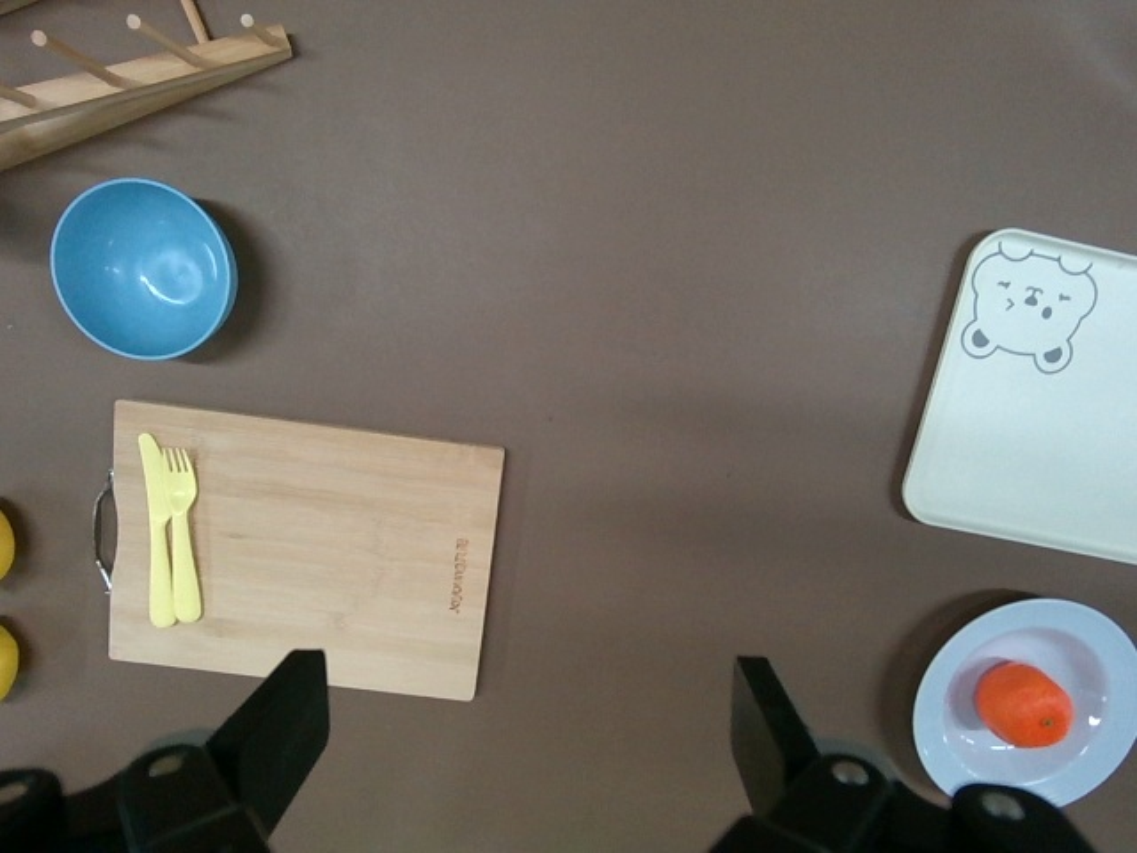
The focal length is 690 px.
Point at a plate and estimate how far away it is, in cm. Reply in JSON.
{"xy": [1063, 638], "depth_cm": 64.2}
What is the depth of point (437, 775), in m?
0.66
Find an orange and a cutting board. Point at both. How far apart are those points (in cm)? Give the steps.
Orange: at (1020, 702), depth ~ 60.7 cm
Cutting board: at (345, 541), depth ~ 60.1 cm
Difference across the image ~ 61.5 cm
Depth difference = 60.7 - 60.1 = 0.6 cm
Total distance = sqrt(difference across the image**2 + depth difference**2) = sqrt(61.5**2 + 0.6**2) = 61.5 cm
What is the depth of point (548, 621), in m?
0.63
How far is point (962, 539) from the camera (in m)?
0.64
